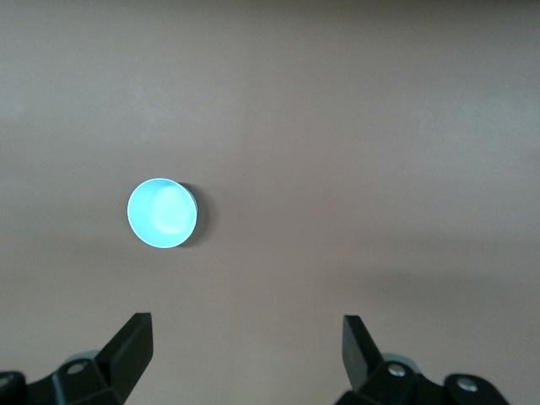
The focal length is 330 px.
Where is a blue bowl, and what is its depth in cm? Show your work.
Location: (162, 207)
Edges: (127, 213), (197, 213)
Apparent size = 197 - 127 = 70 px
True size ~ 11.5 cm
Depth = focal length * true size / apparent size = 330 * 11.5 / 70 = 54.2 cm
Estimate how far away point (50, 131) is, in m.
0.58
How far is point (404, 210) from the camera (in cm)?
55.7
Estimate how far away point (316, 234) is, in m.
0.57
